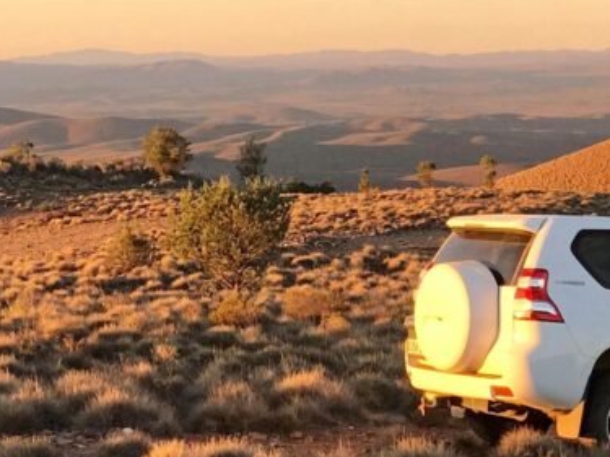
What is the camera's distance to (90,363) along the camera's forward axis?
14039 mm

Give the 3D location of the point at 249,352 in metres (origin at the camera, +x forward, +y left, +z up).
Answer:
(14.81, 0.73, -1.65)

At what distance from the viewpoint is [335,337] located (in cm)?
1609

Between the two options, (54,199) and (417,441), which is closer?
(417,441)

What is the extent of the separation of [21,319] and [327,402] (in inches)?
290

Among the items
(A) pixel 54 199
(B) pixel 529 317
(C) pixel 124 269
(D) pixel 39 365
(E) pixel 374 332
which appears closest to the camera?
(B) pixel 529 317

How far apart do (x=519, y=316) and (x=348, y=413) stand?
373 centimetres

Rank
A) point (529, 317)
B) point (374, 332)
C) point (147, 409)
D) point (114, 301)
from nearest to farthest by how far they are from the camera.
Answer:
point (529, 317) < point (147, 409) < point (374, 332) < point (114, 301)

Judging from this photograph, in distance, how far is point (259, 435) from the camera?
10982mm

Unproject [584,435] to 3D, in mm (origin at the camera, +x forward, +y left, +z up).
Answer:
(8682, -2236, -1652)

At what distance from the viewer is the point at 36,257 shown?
31277mm

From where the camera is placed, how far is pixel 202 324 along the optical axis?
1705 centimetres

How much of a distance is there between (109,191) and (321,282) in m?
29.9

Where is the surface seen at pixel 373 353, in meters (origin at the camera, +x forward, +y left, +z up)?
(14.66, -0.92, -1.67)

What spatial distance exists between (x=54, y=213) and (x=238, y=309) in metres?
27.8

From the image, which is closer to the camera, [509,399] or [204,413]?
[509,399]

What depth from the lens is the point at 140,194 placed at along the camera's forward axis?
48589 millimetres

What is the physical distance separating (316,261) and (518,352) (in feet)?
65.3

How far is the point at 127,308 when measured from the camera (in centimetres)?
1868

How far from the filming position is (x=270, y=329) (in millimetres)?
16690

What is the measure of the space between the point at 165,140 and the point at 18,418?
49.0 meters

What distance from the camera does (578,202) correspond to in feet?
138

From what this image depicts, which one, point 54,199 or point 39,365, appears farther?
point 54,199
